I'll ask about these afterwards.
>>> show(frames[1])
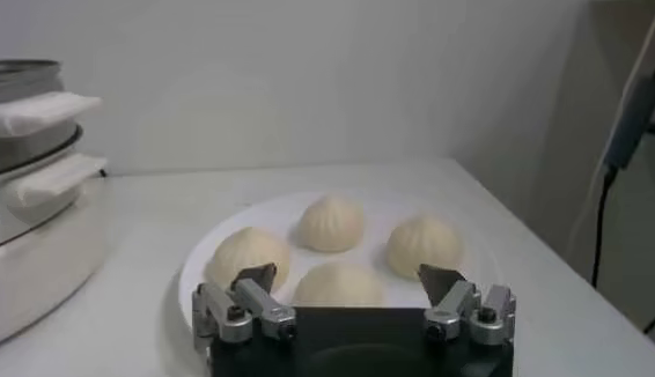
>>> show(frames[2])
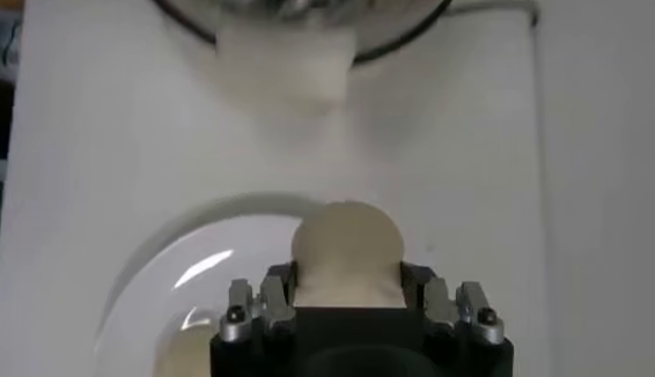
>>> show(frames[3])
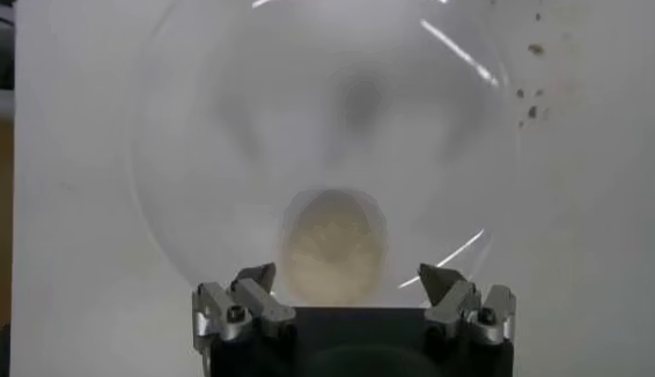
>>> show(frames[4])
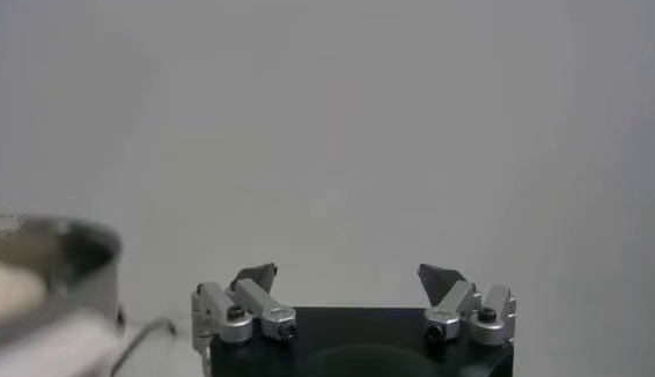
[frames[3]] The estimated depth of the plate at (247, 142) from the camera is 13in.
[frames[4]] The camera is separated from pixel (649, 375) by 16in.
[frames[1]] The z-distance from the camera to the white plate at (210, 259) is 16in.
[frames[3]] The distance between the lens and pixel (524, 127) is 13in.
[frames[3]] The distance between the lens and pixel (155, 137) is 12in.
